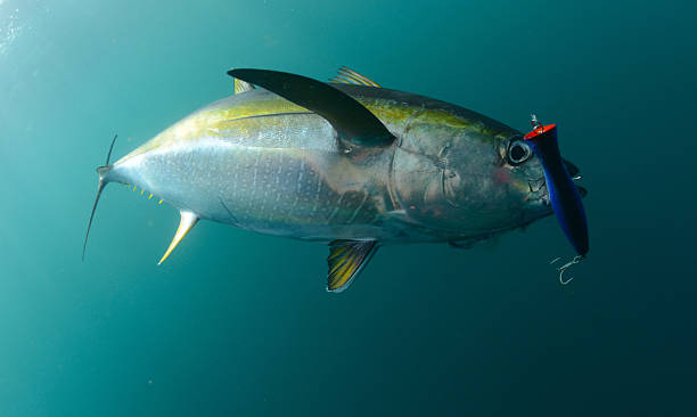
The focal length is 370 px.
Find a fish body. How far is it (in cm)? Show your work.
Location: (342, 168)
Edges: (103, 168), (543, 181)
Apparent span = √((543 − 103)² + (181 − 168)²) = 440 px
Actual span ≈ 65.1 cm
Depth = focal length × actual span ÷ apparent span = 370 × 65.1 ÷ 440 = 54.7 cm
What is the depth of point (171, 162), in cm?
71.9
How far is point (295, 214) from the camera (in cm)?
57.1
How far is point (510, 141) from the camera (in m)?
0.474
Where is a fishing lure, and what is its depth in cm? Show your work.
Location: (560, 190)
Edges: (533, 114), (572, 278)
Apparent span = √((572 − 533)² + (278 − 114)²) = 169 px
Actual span ≈ 19.1 cm
Depth = focal length × actual span ÷ apparent span = 370 × 19.1 ÷ 169 = 41.8 cm
